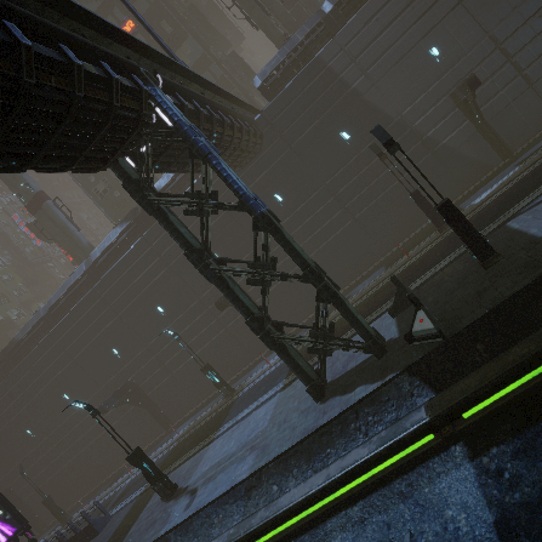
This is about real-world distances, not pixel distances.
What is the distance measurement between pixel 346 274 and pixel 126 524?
689 inches

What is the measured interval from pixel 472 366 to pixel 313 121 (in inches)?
714

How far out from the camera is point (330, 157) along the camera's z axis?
23778 mm

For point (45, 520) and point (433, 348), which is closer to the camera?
point (433, 348)

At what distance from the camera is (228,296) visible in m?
13.0

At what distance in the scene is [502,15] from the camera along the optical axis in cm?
1979

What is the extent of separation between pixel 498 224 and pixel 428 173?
970 cm

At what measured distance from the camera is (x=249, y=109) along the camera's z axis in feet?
74.2

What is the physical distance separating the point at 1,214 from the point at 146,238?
5595 centimetres

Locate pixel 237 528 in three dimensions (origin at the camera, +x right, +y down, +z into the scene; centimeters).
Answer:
(-92, 724, 1137)

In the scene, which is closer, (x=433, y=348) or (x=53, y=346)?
(x=433, y=348)

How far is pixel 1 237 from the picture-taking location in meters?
66.7

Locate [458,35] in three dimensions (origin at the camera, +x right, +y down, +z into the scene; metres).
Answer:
(10.50, -13.14, 20.51)

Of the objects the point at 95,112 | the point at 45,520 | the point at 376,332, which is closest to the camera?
the point at 95,112

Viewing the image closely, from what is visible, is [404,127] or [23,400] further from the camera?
[23,400]

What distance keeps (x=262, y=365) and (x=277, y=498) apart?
45.0 ft

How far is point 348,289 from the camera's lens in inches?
953

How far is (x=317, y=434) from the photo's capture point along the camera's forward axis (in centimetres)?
1175

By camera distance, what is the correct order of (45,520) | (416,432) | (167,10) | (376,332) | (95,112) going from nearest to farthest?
1. (416,432)
2. (95,112)
3. (376,332)
4. (167,10)
5. (45,520)

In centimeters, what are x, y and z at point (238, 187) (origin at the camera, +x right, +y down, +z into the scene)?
(-98, -262, 1198)

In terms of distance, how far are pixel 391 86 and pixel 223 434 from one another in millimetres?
20907

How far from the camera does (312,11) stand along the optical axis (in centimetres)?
3050

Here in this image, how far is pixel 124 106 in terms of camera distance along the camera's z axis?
10.7 m
